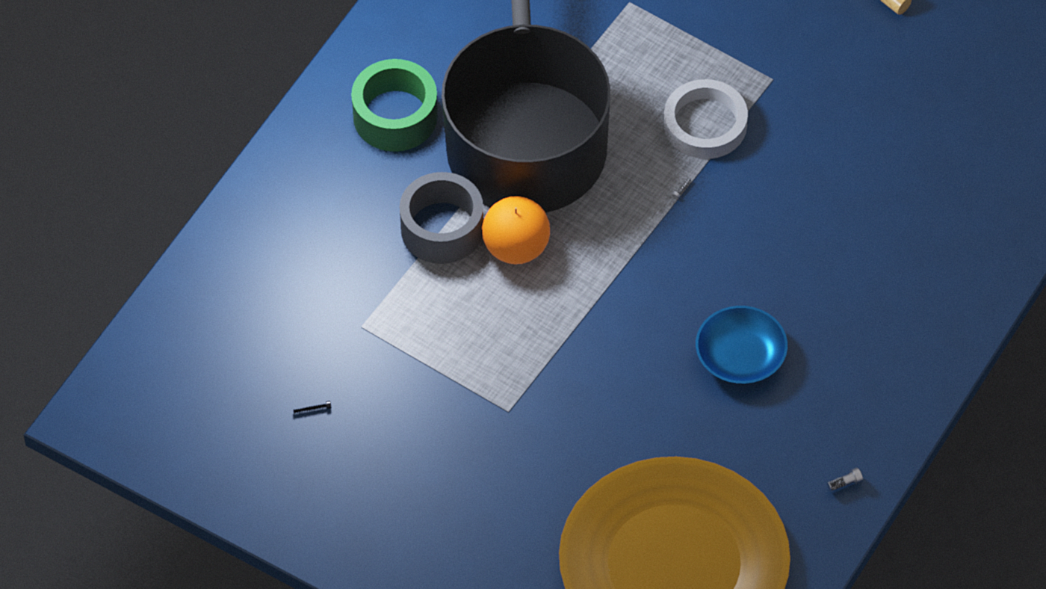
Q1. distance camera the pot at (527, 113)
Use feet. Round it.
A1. 18 feet

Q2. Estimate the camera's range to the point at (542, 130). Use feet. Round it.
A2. 18 feet

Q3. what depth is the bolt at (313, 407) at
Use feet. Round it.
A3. 17 feet

